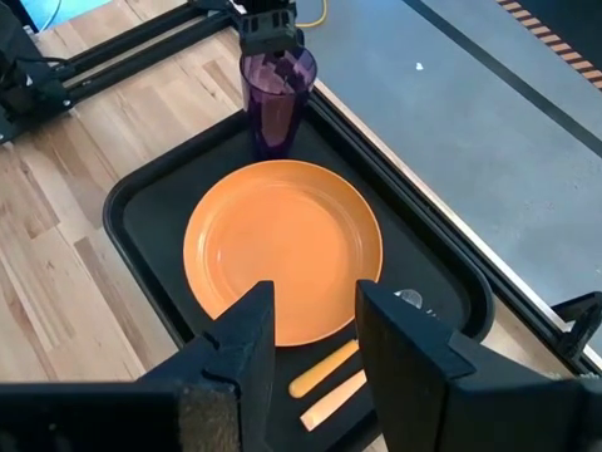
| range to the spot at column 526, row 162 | 172.0 cm |
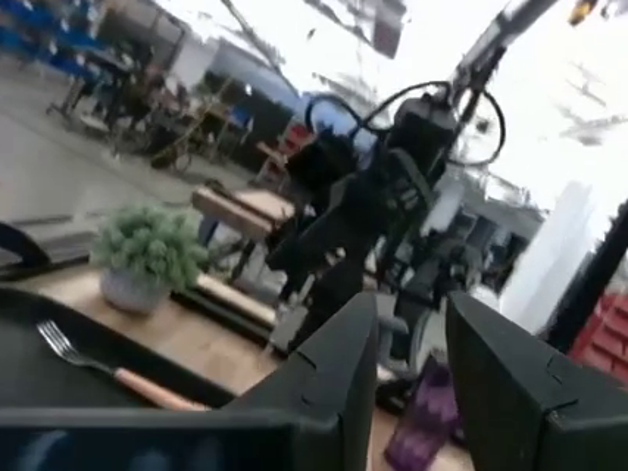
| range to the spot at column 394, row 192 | 40.5 cm |
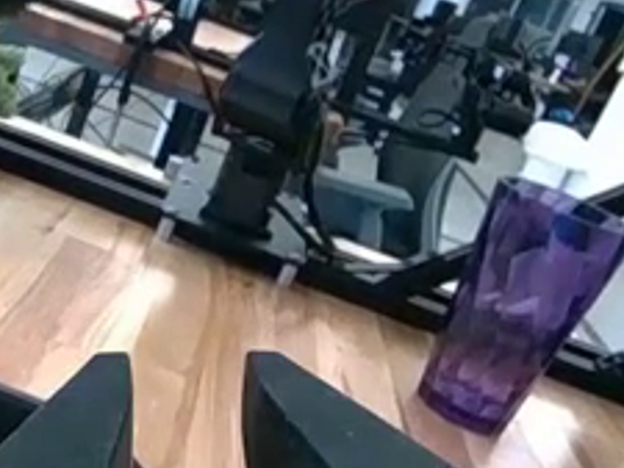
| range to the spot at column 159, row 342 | 55.5 cm |
